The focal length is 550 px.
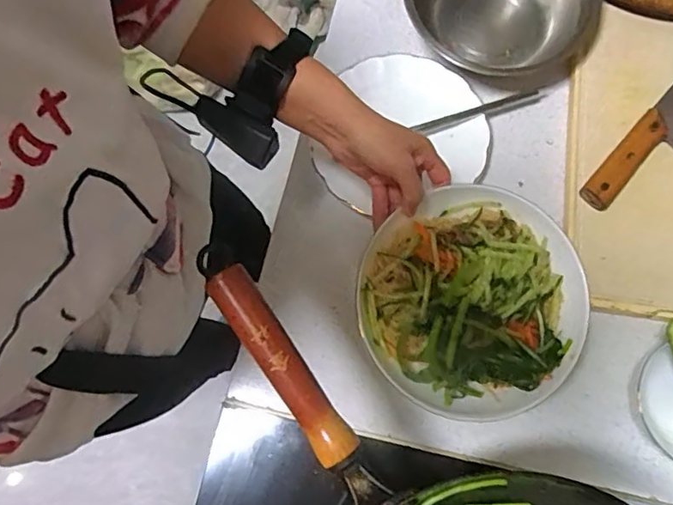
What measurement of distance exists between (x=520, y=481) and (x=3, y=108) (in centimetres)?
38.8

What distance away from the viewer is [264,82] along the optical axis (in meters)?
0.439

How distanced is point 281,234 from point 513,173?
265mm

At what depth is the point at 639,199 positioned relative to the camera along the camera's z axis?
55.4cm

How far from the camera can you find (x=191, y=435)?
1321 millimetres

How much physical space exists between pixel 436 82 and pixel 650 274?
0.304 meters

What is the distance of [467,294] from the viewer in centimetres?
43.7

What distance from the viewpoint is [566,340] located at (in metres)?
0.461

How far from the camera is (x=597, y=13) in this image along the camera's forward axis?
0.599m

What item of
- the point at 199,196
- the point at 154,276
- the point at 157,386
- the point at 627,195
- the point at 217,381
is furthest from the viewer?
the point at 217,381

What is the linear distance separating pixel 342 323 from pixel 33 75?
369 millimetres

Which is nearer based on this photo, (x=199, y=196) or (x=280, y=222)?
(x=199, y=196)

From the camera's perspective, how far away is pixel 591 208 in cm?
56.0

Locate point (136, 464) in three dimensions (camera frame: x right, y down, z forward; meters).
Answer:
(-0.471, 0.499, 1.324)

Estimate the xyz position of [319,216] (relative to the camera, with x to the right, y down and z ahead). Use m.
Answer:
(-0.017, -0.038, 0.589)

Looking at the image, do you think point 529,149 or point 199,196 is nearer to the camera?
point 199,196

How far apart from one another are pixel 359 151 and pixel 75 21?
0.752 feet

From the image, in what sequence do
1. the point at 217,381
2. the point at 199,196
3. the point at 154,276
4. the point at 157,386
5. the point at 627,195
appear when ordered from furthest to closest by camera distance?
1. the point at 217,381
2. the point at 157,386
3. the point at 627,195
4. the point at 199,196
5. the point at 154,276

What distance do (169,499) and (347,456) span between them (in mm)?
1094

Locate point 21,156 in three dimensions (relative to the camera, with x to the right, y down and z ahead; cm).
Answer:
(-14.4, -4.4, 26.0)

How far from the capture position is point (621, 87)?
58.3 centimetres

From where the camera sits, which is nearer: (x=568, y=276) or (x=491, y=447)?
(x=568, y=276)

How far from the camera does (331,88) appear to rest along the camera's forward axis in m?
0.441
